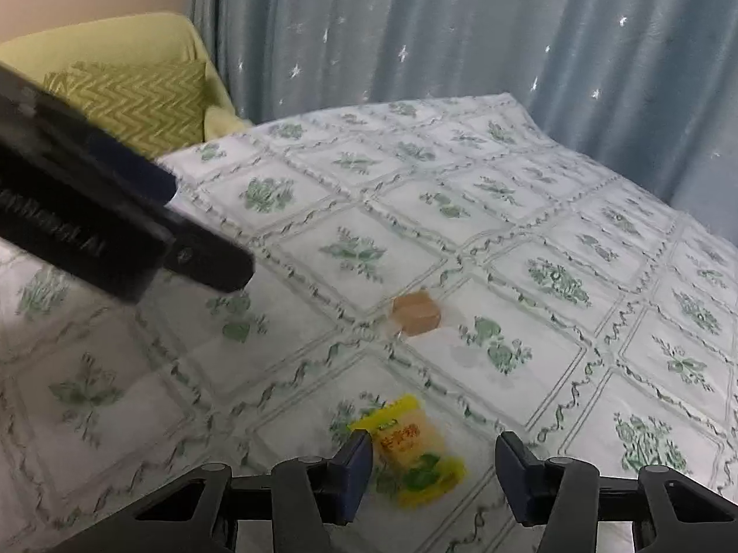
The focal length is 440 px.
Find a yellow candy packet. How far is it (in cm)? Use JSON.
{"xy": [410, 445], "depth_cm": 15.6}
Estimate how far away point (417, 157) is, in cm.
38.8
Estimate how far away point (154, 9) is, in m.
0.79
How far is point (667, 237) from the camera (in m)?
0.41
